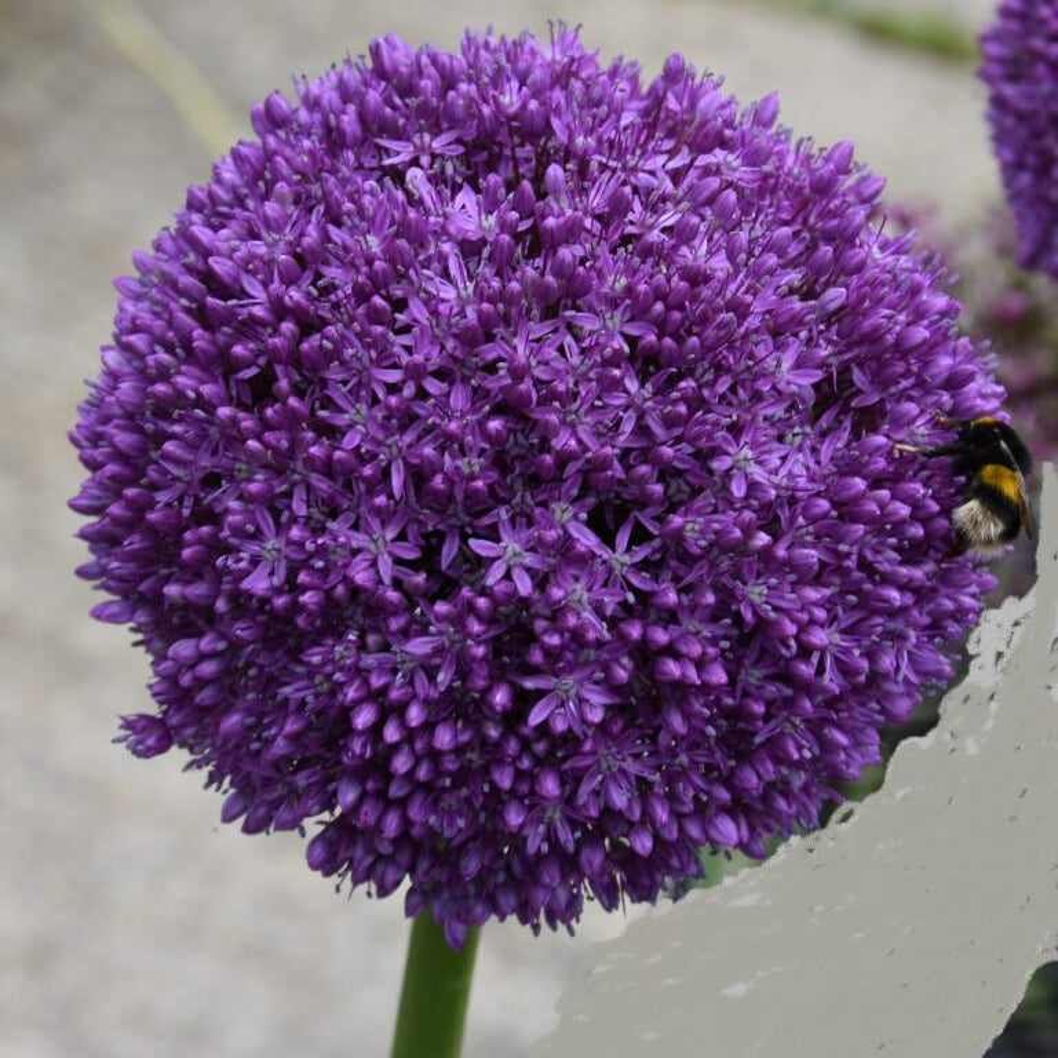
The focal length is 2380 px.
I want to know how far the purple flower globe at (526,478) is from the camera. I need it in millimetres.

297 millimeters

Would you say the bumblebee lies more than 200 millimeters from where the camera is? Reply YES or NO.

YES

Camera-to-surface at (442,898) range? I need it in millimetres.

313 millimeters

